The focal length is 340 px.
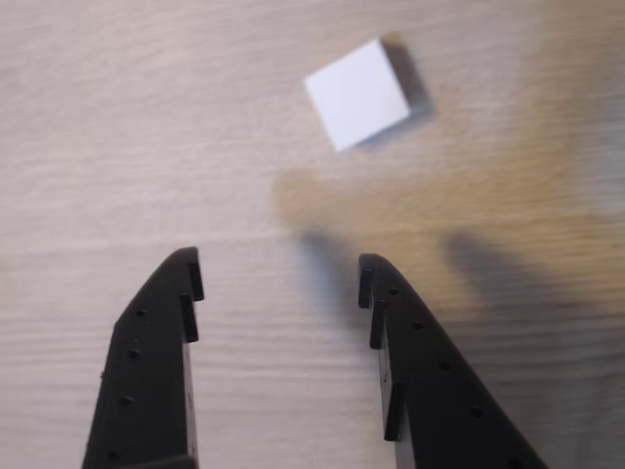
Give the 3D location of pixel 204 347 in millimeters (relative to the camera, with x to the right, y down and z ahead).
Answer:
(-58, 59, 185)

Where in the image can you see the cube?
[357,95]

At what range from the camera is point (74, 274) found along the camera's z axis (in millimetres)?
191

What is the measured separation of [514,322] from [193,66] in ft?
0.695

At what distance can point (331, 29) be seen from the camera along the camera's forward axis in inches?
6.97

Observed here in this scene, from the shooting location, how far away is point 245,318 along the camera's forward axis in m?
0.183

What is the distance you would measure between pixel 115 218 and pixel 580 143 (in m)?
0.242

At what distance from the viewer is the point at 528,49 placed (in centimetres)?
16.5

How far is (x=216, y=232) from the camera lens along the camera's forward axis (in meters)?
0.183

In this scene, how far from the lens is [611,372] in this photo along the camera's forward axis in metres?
0.160

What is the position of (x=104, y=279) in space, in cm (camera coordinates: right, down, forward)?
(-11.5, 2.3, 19.0)

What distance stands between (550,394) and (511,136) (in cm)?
12.7

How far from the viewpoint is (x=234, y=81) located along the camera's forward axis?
182mm

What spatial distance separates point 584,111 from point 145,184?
0.740 feet

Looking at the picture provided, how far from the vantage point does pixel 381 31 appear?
0.571 ft
